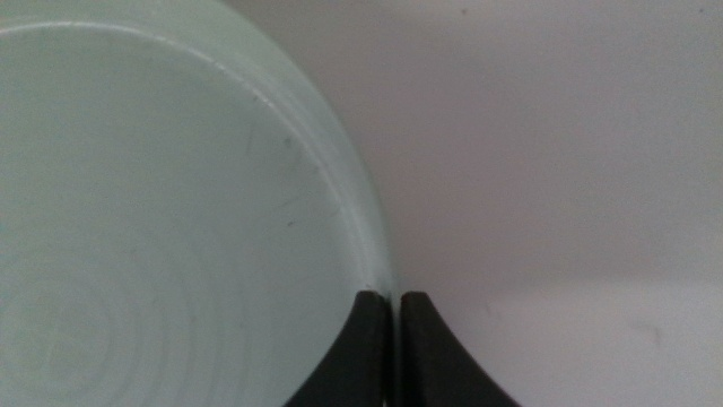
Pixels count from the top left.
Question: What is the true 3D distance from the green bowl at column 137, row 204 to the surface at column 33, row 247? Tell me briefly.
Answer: They're about 3.0 cm apart.

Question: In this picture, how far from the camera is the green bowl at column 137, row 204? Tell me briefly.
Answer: 13.6 cm from the camera.

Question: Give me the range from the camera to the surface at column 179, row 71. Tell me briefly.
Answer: It's 13.9 cm away.

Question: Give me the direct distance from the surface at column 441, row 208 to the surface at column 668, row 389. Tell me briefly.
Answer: I'd say 7.7 cm.

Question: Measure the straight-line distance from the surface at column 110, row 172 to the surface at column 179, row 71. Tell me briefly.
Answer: Looks like 3.3 cm.

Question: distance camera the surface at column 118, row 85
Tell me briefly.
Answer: About 13.9 cm from the camera.

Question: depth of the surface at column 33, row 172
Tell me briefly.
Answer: Maybe 13.8 cm.

